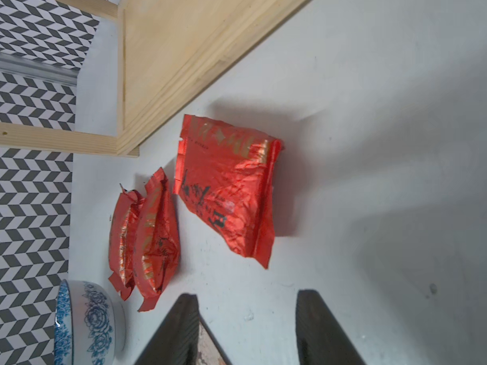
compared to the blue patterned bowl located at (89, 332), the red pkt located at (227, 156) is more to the right in this shot.
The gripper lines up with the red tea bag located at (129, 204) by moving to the left.
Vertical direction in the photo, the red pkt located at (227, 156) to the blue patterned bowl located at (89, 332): down.
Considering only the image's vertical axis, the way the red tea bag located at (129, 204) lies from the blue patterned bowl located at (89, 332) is up.
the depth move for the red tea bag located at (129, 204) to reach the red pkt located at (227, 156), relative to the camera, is closer
